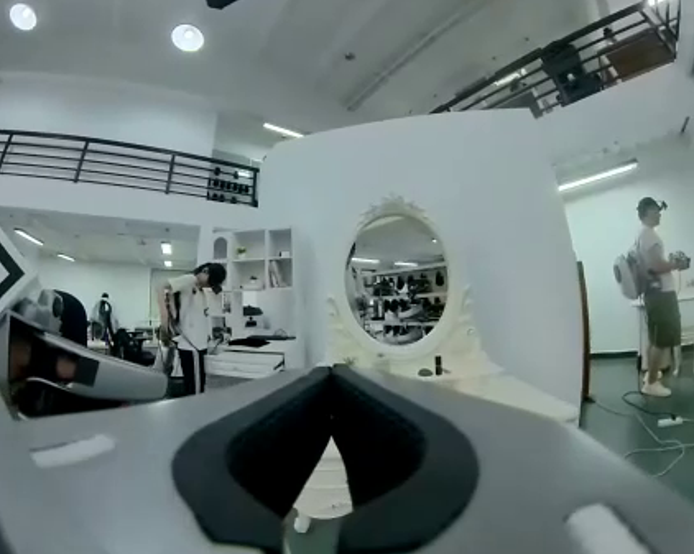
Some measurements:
(1) Depth difference? the surface at (314, 283) vs. the surface at (505, 227).
Solution: roughly 1.29 meters
(2) The surface at (382, 132) — depth?
Solution: roughly 1.76 meters
(3) Check whether the surface at (216, 153) lies at a greater depth than the surface at (300, 221).
Solution: yes
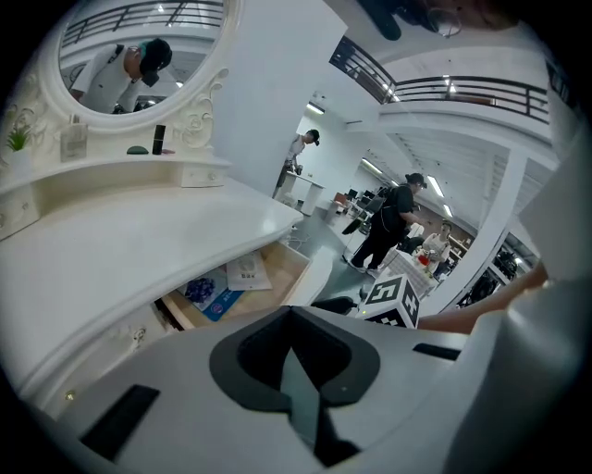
(4) Depth difference? the surface at (203, 307) vs. the surface at (408, 304).
Solution: roughly 0.09 meters
(5) The surface at (283, 199) — depth?
Solution: roughly 2.73 meters
(6) Check whether the surface at (339, 240) lies at a greater depth than the surface at (214, 242).
Solution: yes
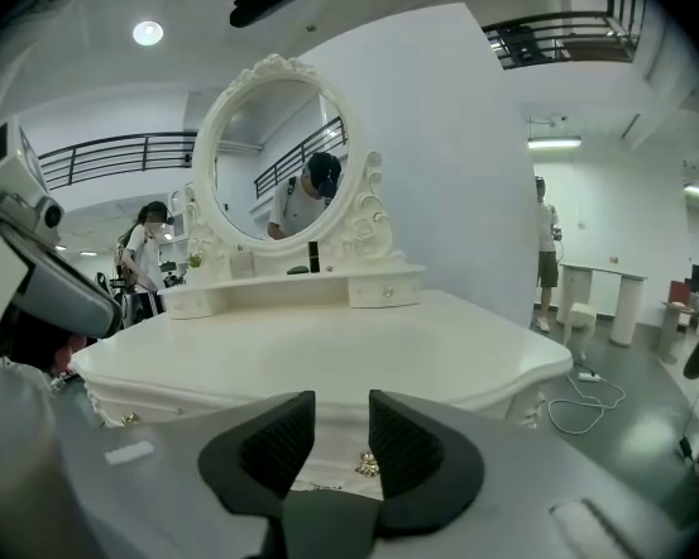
(7) Depth difference? the surface at (492, 292) vs. the surface at (381, 407).
Solution: roughly 0.45 meters
(8) The surface at (363, 299) — depth?
Solution: roughly 0.44 meters
(9) Check whether the surface at (238, 328) lies at a greater depth than the surface at (354, 361).
Solution: yes
